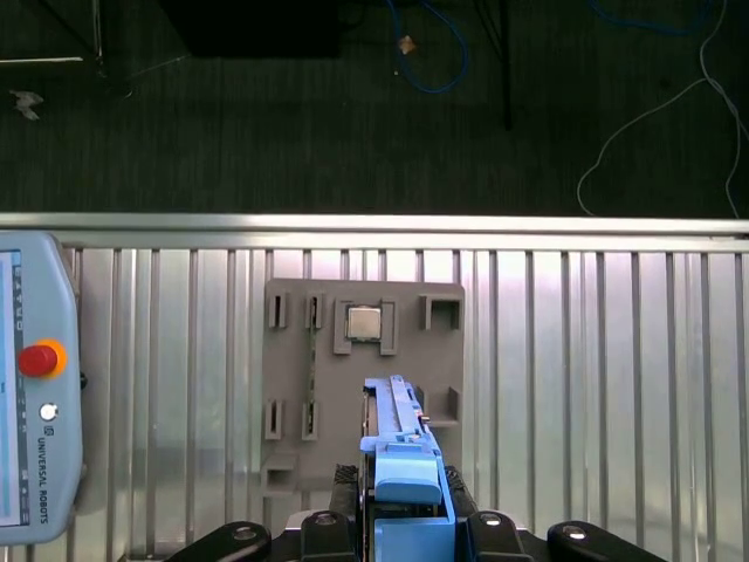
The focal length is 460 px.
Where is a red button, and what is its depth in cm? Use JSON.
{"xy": [38, 360], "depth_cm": 41.3}
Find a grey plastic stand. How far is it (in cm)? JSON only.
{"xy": [336, 334], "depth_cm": 46.8}
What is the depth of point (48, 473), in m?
0.428
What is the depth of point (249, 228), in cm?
48.6
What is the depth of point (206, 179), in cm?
129.7
